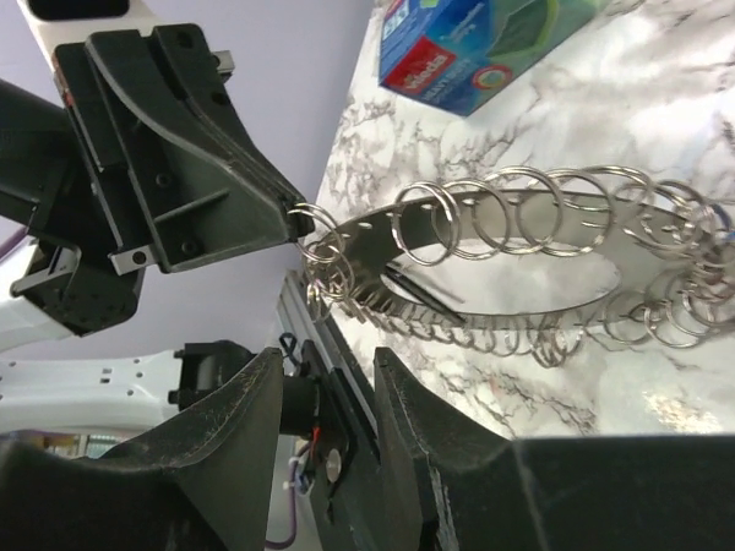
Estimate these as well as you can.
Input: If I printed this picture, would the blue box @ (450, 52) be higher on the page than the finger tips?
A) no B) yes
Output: B
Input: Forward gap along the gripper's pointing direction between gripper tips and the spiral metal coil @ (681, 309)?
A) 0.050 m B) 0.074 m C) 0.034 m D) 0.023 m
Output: C
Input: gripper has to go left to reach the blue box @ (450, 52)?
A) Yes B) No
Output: B
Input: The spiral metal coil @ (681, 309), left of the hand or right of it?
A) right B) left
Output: A
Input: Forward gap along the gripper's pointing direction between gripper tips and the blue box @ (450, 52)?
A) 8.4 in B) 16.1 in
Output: A
